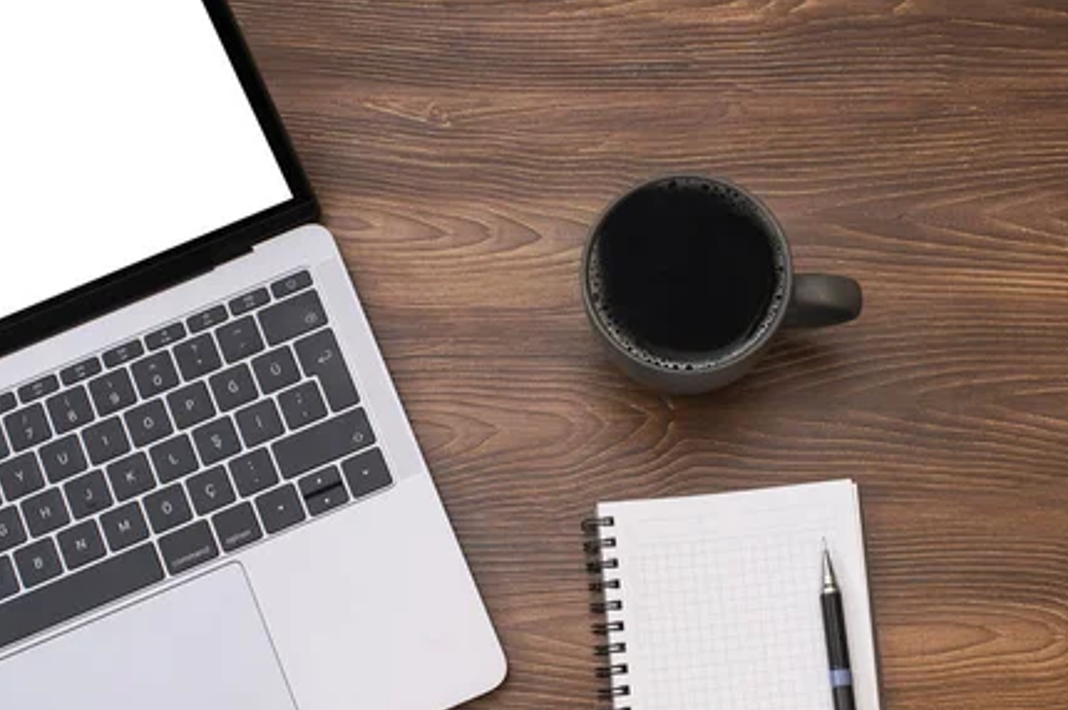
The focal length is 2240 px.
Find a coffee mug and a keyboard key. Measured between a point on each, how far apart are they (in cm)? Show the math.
Coffee mug: at (699, 284), depth ≈ 85.5 cm
Keyboard key: at (53, 604), depth ≈ 88.3 cm
Gap in the image plane ≈ 28.3 cm
Depth gap = 88.3 - 85.5 = 2.8 cm
Straight-line distance = √(gap in the image plane² + depth gap²) = √(28.3² + 2.8²) = 28.4 cm
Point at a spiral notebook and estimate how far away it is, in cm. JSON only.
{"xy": [733, 676], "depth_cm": 89.1}
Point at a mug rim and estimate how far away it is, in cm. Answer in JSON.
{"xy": [751, 338], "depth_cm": 85.3}
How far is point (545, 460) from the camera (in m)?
0.913
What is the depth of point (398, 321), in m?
0.925
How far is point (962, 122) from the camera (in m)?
0.940
